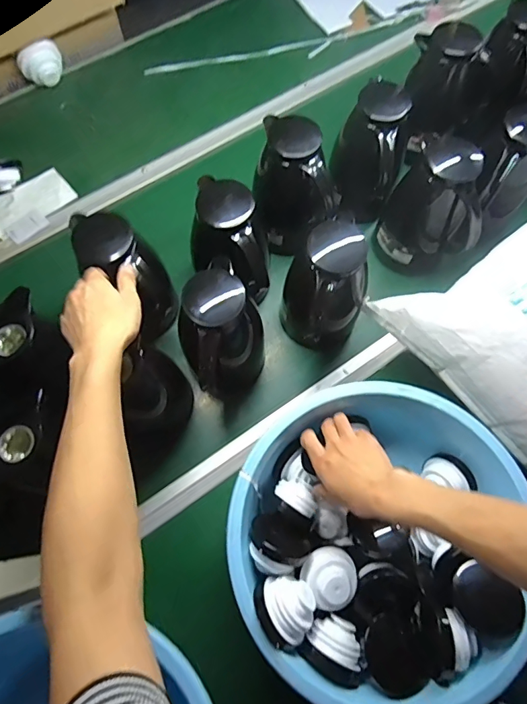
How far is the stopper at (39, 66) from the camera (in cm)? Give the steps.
Edges: (44, 39), (45, 87)
True span ≈ 10.1 cm
Span in the image = √((45 - 44)² + (87 - 39)²) = 48 px
Focal length ≈ 450 px
Distance = focal length × true span / span in the image = 450 × 10.1 / 48 = 94.7 cm
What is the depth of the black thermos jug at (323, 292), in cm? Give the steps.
Edges: (347, 220), (305, 348)
True span ≈ 20.3 cm
Span in the image = √((347 - 305)² + (348 - 220)²) = 135 px
Distance = focal length × true span / span in the image = 450 × 20.3 / 135 = 67.7 cm
